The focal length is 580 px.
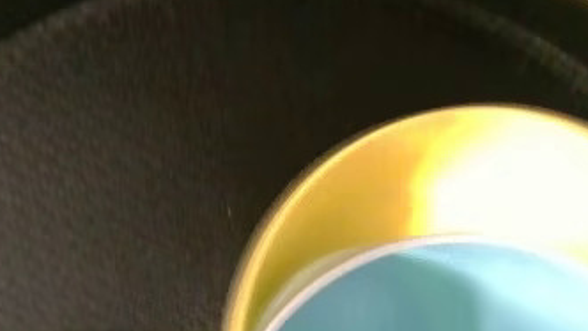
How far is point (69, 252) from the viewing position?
0.550 ft

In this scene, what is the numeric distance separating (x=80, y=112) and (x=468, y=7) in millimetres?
128

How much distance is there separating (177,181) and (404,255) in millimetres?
73

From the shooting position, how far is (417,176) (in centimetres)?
14.3

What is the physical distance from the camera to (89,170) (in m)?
0.171

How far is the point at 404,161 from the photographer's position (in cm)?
14.2

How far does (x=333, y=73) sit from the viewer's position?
189 millimetres

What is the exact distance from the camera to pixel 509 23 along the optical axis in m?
0.199

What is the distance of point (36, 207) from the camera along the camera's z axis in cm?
16.7

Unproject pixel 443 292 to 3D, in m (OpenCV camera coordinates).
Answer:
(0.036, 0.031, 0.142)

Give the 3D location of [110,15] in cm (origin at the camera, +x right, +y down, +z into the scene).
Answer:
(-5.7, -4.7, 17.8)

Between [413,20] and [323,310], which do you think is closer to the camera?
[323,310]

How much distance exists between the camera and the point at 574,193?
0.478 ft

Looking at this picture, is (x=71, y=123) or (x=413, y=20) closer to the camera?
(x=71, y=123)

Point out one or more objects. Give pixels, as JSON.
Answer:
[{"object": "yellow bowl", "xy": [317, 215]}]

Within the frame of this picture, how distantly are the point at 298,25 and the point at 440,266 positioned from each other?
3.51 inches

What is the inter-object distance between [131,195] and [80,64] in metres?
0.044

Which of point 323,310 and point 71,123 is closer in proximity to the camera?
point 323,310
